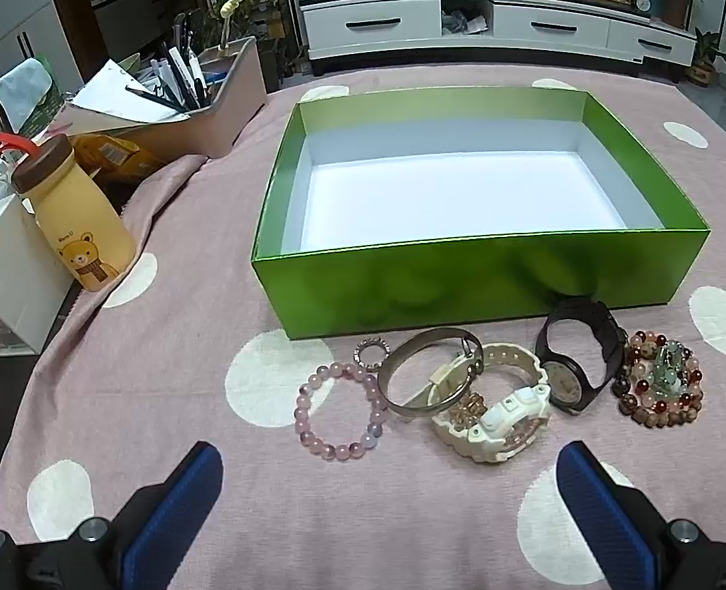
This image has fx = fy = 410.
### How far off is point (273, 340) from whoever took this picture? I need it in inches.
10.5

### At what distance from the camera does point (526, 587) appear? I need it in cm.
14.9

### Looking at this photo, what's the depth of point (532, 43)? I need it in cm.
154.7

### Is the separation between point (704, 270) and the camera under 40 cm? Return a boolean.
True

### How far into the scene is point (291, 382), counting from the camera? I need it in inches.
9.6

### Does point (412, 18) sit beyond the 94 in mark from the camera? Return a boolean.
False

